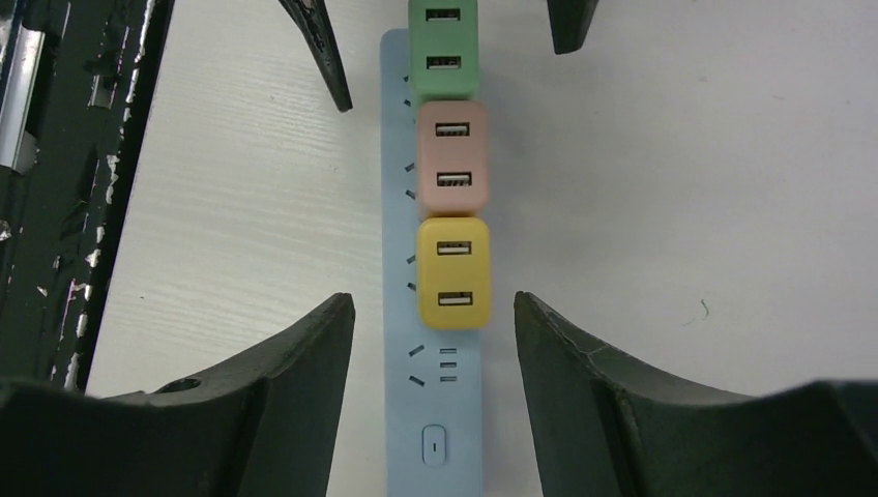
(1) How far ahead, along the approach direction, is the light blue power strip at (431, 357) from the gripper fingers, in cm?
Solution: 0.8 cm
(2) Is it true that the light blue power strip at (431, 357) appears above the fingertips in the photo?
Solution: No
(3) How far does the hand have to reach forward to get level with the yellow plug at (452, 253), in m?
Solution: 0.018 m
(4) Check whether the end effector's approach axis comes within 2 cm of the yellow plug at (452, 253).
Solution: Yes
